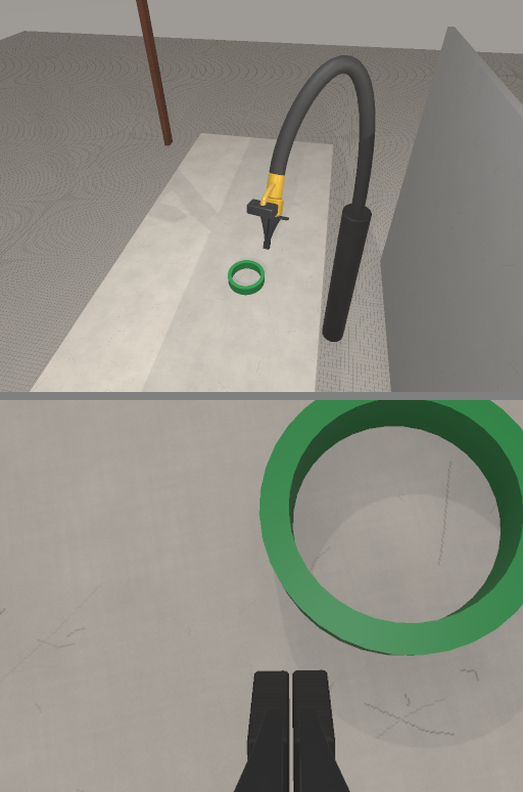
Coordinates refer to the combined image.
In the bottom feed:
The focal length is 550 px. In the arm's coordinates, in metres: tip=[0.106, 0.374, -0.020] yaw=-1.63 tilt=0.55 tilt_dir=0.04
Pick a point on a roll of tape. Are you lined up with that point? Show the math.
Roll of tape: at (458, 427)
Going straight down, the gripper lands at: (304, 681)
Gap right in the image ~ 0.057 m
Gap up in the image ~ 0.087 m
Image right, in the arm's axes = (cos(yaw), sin(yaw)) = (cos(-1.63), sin(-1.63)) = (-0.059, -0.998)
Image up, in the arm's axes = (-sin(yaw), cos(yaw)) = (0.998, -0.059)
Move = gap right * image right + gap up * image up = 0.057 * (-0.059, -0.998) + 0.087 * (0.998, -0.059) = (0.083, -0.062) m
Goal = tip + move = (0.106, 0.374) + (0.083, -0.062) = (0.189, 0.312) m
Length of the move = sqrt(0.083**2 + (-0.062)**2) = 0.104 m
Lined up (within 0.02 m)? 0.104 >= 0.02, so no
